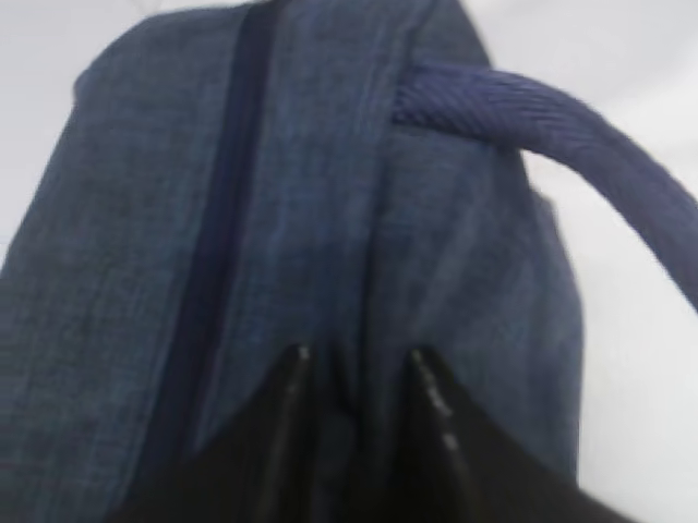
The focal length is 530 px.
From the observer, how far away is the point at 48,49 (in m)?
0.437

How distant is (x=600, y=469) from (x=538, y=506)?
161mm

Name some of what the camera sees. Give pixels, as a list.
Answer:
- bag (307, 196)

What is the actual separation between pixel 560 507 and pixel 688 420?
0.167 meters

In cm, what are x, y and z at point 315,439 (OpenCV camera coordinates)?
(-0.7, 3.9, 10.7)

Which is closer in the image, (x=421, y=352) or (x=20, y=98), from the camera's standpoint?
(x=421, y=352)

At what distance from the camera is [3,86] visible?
0.404 m

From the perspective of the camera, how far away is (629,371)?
20.7 cm

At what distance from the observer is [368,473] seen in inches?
4.30

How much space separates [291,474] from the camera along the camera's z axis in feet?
0.274

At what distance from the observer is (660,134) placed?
0.817ft

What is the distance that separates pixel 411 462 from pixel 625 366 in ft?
0.464

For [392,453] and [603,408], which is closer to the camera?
[392,453]

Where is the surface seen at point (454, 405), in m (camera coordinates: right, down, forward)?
(0.017, 0.027, 0.090)

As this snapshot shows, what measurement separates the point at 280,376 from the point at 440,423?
32 mm

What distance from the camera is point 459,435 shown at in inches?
3.20

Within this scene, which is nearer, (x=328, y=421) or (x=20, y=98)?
(x=328, y=421)

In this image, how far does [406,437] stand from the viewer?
0.361ft
